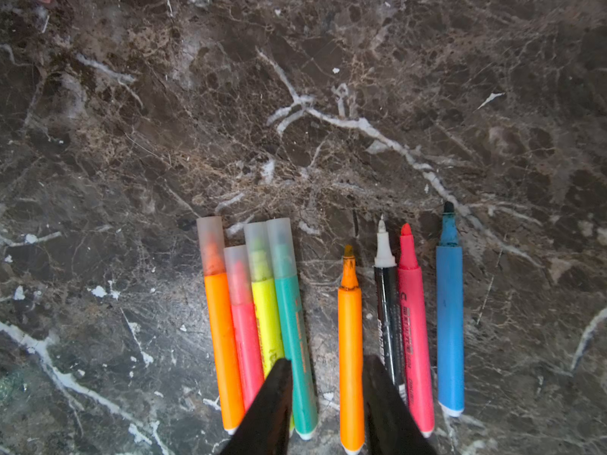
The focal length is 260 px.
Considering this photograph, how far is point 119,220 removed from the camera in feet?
0.640

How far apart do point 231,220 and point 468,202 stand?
0.159 metres

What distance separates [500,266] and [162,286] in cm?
23.0

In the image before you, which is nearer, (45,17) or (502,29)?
(502,29)

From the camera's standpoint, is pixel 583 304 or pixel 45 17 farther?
pixel 45 17

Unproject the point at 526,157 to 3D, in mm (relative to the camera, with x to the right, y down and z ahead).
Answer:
(143, -42, 150)

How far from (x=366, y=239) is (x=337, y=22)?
137 millimetres

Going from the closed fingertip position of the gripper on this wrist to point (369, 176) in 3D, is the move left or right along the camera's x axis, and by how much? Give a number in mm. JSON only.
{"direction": "right", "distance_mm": 35}

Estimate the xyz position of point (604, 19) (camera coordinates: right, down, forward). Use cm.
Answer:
(18.9, -12.2, 14.2)

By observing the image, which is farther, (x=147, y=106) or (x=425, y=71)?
(x=147, y=106)

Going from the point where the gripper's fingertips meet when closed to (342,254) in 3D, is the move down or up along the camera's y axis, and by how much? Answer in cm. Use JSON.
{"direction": "up", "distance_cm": 3.3}

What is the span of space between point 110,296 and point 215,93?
15.4cm

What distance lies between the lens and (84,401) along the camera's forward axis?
0.202 metres

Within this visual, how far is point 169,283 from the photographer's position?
0.624 feet

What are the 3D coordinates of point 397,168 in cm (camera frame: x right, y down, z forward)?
(6.3, -3.6, 16.3)

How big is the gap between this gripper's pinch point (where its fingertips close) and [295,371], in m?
0.076

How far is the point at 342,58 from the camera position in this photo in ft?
0.551

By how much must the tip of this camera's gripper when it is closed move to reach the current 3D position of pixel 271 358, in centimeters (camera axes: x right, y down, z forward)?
(-2.9, 2.8, 7.0)

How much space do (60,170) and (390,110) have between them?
0.783ft

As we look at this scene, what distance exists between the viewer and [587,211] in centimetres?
14.5

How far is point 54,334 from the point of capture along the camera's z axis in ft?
0.672

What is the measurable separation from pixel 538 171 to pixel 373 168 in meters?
0.105

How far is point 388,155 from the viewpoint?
0.539 feet

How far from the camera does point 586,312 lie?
0.479 feet

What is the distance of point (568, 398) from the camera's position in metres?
0.148
